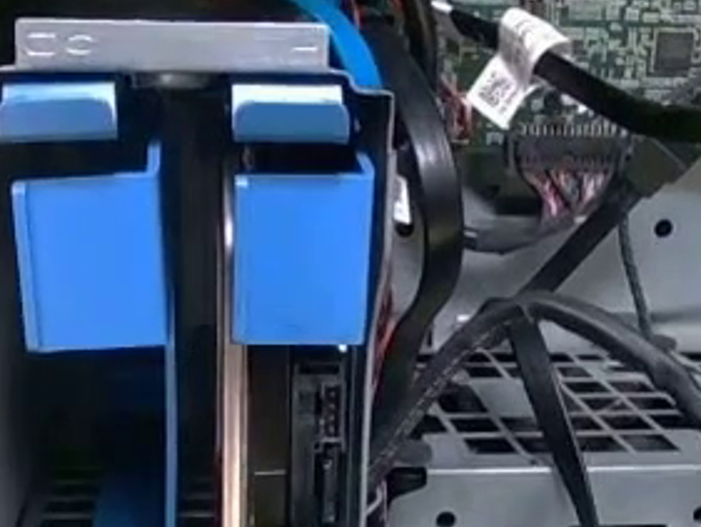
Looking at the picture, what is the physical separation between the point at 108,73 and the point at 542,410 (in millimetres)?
137

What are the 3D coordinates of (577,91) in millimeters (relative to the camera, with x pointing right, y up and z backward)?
(42, 32, -189)

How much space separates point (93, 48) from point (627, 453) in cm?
16.2

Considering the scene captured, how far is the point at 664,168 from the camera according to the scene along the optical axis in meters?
0.276

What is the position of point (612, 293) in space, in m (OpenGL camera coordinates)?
(0.081, -0.010, -0.316)

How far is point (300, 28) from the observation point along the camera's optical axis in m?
0.141

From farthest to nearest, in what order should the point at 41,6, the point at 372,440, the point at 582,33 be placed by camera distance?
1. the point at 582,33
2. the point at 372,440
3. the point at 41,6

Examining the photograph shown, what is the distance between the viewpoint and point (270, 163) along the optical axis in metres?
0.146

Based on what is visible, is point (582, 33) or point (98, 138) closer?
point (98, 138)

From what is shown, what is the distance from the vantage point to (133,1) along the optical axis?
7.60 inches

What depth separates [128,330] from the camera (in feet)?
0.477

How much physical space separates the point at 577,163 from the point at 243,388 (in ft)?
0.538

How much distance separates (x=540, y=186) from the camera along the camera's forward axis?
0.290 m

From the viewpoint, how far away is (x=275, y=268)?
0.147 meters

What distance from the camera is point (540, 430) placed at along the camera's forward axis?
0.247 metres

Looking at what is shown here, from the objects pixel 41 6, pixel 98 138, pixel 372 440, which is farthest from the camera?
pixel 372 440

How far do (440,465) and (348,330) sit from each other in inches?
3.37

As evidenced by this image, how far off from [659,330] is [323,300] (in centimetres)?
19.7

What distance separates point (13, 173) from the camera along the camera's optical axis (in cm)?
14.0

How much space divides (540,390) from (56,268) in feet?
0.431

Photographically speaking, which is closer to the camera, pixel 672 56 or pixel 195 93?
pixel 195 93

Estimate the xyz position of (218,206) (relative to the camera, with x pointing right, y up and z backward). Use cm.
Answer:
(-2.1, 0.9, -15.5)
